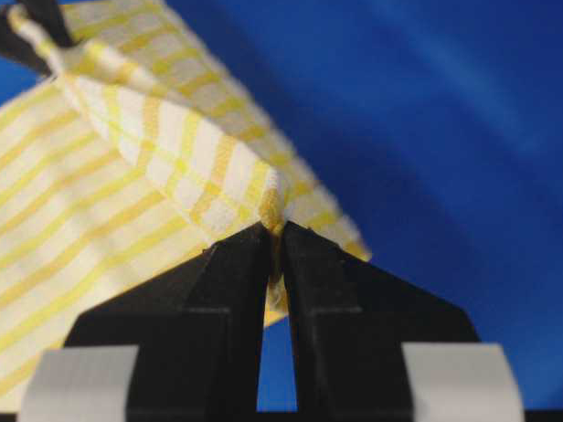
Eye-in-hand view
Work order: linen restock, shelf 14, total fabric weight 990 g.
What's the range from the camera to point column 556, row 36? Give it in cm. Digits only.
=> 23.1
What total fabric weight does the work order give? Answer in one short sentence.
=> The work order gives a total fabric weight of 990 g.
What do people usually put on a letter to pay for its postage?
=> A stamp
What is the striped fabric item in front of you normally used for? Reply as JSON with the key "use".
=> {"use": "drying or wiping things"}
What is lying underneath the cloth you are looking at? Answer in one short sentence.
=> The cloth is lying on a blue surface.
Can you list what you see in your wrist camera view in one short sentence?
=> I see a striped cloth, a blue surface, my dark gripper fingers and a dark object at the top left edge.
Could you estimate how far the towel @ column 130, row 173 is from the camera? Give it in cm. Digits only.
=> 24.1
